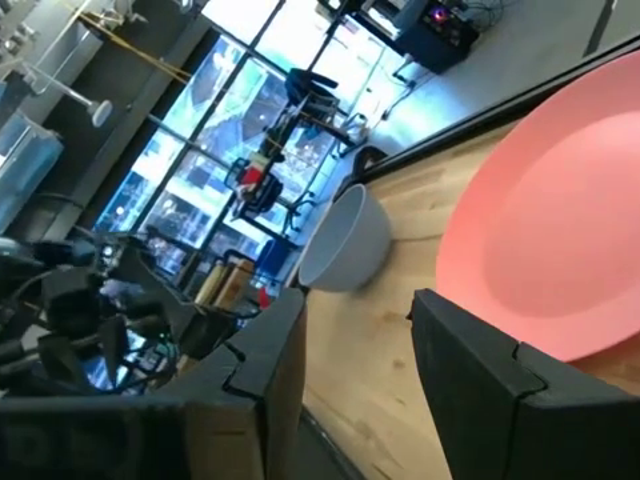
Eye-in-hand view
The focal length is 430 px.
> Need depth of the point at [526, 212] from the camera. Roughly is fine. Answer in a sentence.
The z-distance from the camera to the point at [526, 212] is 35 centimetres.
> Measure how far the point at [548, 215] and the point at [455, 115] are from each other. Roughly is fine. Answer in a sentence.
The actual distance between the point at [548, 215] and the point at [455, 115] is close to 250 centimetres.
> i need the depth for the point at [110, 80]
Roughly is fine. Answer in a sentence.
From the lens, the point at [110, 80] is about 400 centimetres away.
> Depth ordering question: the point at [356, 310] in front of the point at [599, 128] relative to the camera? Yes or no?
no
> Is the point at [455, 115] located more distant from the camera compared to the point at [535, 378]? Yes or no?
yes
